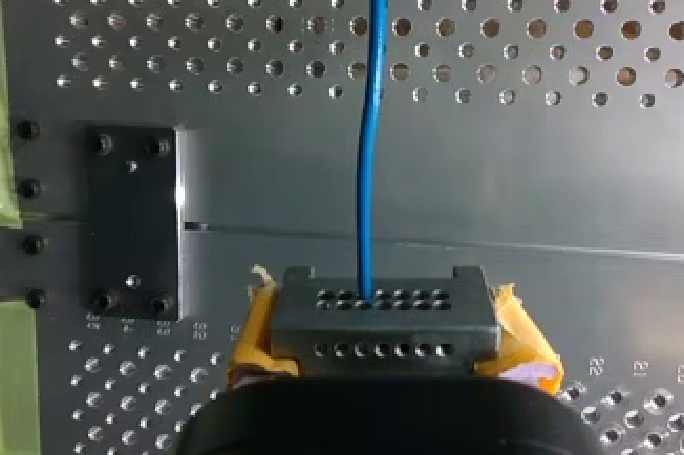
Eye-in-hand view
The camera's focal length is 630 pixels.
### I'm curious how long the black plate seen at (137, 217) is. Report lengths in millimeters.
98 millimeters.

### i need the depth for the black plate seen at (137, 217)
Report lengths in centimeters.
32.2 centimeters.

